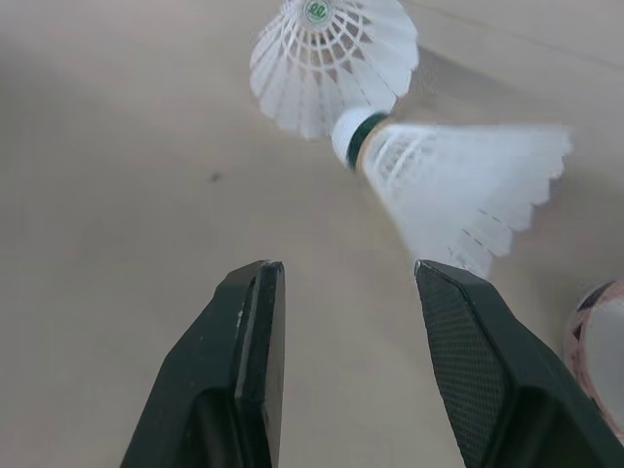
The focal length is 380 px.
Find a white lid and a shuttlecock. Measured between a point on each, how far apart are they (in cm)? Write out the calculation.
White lid: pixel (352, 117), depth ≈ 15.2 cm
Shuttlecock: pixel (328, 58), depth ≈ 18.2 cm
Offset across the image ≈ 3.9 cm
Depth offset = 18.2 - 15.2 = 3.0 cm
Straight-line distance = √(offset across the image² + depth offset²) = √(3.9² + 3.0²) = 4.9 cm
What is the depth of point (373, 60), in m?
0.180
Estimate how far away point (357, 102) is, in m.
0.177
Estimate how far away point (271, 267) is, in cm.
8.5
